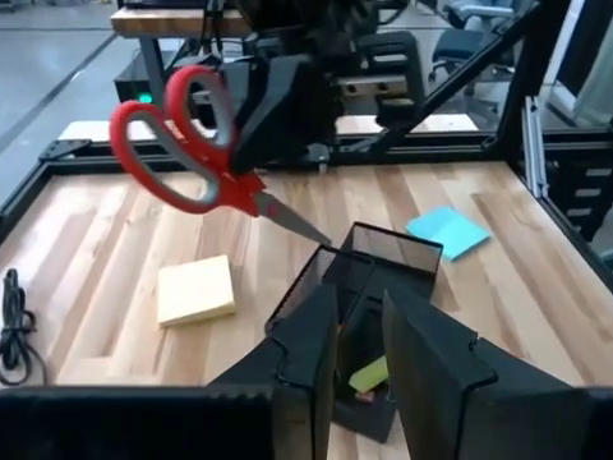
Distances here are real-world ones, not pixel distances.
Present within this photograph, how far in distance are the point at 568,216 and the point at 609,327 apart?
0.394m

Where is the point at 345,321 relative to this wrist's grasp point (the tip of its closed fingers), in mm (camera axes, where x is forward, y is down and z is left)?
(311, 73, -24)

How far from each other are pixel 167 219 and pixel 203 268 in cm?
12.7

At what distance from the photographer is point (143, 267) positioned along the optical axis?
49.0cm

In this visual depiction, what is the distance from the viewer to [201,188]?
616mm

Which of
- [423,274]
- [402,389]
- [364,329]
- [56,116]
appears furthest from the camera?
[56,116]

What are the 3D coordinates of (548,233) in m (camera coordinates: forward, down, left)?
(0.525, 0.004, -0.318)

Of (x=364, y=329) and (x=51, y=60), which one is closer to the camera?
(x=364, y=329)

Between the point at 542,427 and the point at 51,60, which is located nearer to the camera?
the point at 542,427

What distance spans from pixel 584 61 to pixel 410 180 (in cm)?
319.2

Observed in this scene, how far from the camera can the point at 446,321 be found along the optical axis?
80 millimetres

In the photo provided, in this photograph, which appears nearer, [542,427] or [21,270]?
[542,427]

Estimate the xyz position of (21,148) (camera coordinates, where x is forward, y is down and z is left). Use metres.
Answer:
(2.444, -0.465, 1.632)

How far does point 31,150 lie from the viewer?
243.0cm

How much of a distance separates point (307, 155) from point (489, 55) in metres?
0.294

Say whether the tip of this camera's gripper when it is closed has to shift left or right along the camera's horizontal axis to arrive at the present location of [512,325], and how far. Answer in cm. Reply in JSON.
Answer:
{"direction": "right", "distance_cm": 19.8}

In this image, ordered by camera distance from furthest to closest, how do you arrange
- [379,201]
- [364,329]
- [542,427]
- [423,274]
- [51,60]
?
[51,60] → [379,201] → [423,274] → [364,329] → [542,427]

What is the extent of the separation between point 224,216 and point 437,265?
0.932ft

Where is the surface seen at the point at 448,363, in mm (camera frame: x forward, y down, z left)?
(64, 21, -23)

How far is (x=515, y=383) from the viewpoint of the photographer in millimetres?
57

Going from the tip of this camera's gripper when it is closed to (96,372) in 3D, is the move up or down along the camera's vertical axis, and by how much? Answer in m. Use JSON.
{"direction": "down", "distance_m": 0.110}

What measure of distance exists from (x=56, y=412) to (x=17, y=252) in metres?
0.582

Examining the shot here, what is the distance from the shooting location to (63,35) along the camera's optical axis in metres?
4.151

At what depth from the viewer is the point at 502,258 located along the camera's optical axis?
19.31 inches

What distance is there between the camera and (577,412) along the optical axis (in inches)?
1.42

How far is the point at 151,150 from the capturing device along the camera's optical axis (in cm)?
67.7

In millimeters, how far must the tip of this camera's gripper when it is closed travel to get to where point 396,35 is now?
211
